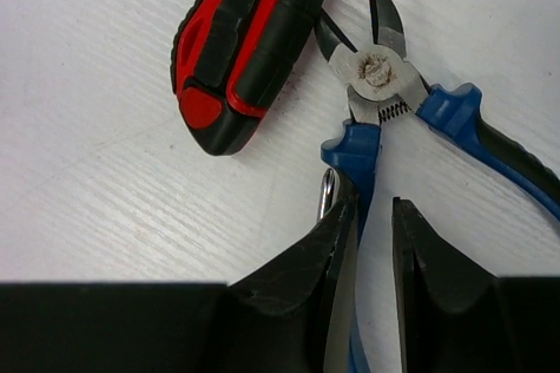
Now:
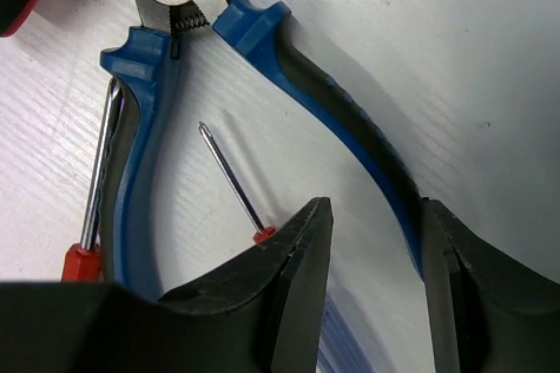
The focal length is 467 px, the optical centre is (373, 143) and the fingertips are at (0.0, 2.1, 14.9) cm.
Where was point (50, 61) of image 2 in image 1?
[255, 167]
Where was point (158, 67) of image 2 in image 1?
[374, 156]
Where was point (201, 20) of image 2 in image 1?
[400, 109]
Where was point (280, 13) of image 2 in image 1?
[477, 94]
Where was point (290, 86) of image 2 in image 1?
[489, 157]
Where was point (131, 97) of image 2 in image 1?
[350, 186]
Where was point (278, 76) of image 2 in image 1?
[479, 149]
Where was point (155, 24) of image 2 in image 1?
[365, 118]
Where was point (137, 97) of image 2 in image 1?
[357, 184]
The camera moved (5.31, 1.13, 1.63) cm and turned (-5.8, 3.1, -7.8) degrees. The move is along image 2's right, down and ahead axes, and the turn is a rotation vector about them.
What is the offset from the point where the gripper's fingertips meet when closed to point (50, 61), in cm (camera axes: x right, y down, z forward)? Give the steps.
In image 1: (255, 167)
Lens distortion: small
With the camera's turn undone = (255, 167) rotated by (5.8, -3.1, 7.8) degrees = (229, 102)
Shift in x = 229 - 50 = 179 px
Pixels from centre = 229 - 373 = -144 px
Depth = (focal length * move right - pixels from centre * move ahead) / shift = (467 * 5.31 - (-144) * 1.63) / 179 = (2479.77 - (-234.72)) / 179 = 2714.49 / 179 = 15.2 cm
Right of the camera ≈ -10.7 cm
Down from the camera ≈ -2.7 cm
Offset = (right, down, depth) - fingertips = (-10.7, -2.7, 15.2) - (0.0, 2.1, 14.9) = (-10.7, -4.8, 0.3) cm
Between the fingers? no
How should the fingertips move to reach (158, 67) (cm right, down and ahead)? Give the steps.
In image 1: (374, 156)
Lens distortion: small
With the camera's turn undone = (374, 156) rotated by (5.8, -3.1, 7.8) degrees = (350, 107)
Shift in x = 350 - 158 = 192 px
Pixels from centre = 350 - 373 = -23 px
Depth = (focal length * move right - pixels from centre * move ahead) / shift = (467 * 5.31 - (-23) * 1.63) / 192 = (2479.77 - (-37.49)) / 192 = 2517.26 / 192 = 13.1 cm
Right of the camera = (x - centre x) * depth / focal length = (158 - 373) * 13.1 / 467 = -6.0 cm
Down from the camera = (y - centre y) * depth / focal length = (67 - 143) * 13.1 / 467 = -2.1 cm
Offset = (right, down, depth) - fingertips = (-6.0, -2.1, 13.1) - (0.0, 2.1, 14.9) = (-6.0, -4.2, -1.8) cm
Between the fingers? no
